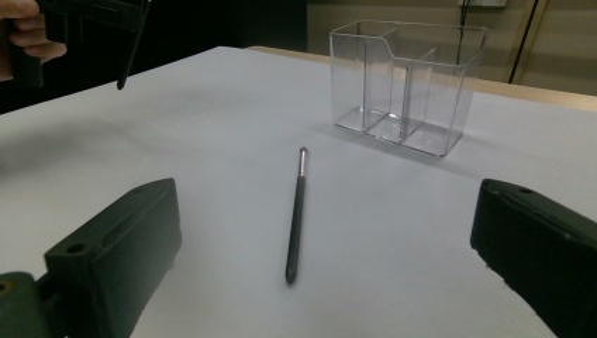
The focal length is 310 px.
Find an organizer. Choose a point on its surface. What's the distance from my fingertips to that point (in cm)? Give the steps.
Where the fingertips would meet: at (322, 186), depth ≈ 11.2 cm
Organizer: at (404, 64), depth ≈ 25.8 cm
Forward = object depth - fingertip depth = 25.8 - 11.2 = 14.6 cm
Right of the fingertips ≈ 8.2 cm
Down from the fingertips ≈ -9.5 cm
Straight-line distance = √(forward² + right² + down²) = √(14.6² + 8.2² + (-9.5)²) = 19.3 cm
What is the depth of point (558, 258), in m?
0.065
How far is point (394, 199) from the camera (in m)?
0.244
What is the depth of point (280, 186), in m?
0.270
